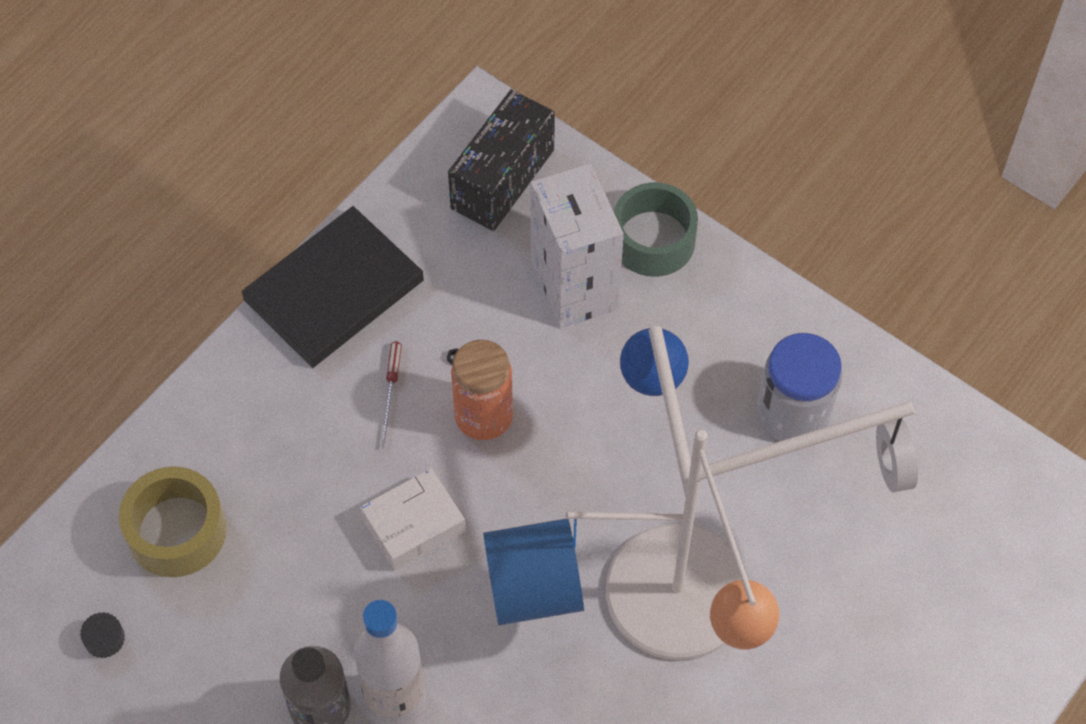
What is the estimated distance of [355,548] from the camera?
213.1cm

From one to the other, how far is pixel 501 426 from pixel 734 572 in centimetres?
28.6

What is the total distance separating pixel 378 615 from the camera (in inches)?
72.82

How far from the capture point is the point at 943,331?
10.354ft

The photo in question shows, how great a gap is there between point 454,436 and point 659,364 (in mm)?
326

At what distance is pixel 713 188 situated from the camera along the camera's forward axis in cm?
327.8

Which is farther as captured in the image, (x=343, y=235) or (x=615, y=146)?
(x=615, y=146)

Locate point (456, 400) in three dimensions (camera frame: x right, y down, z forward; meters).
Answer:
(-0.089, 0.040, 2.136)

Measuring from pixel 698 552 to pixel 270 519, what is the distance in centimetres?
44.2

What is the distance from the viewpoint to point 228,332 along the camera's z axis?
7.383 feet

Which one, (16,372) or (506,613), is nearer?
(506,613)

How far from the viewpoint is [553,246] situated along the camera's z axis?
84.34 inches

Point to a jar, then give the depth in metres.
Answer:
[482, 389], 2.087 metres

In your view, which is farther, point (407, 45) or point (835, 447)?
point (407, 45)

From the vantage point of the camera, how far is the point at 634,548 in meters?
2.115

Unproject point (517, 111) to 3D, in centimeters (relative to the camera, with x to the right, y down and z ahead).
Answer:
(-2.9, -27.7, 229.4)

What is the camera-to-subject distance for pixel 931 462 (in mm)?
2177

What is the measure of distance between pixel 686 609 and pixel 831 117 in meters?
1.449
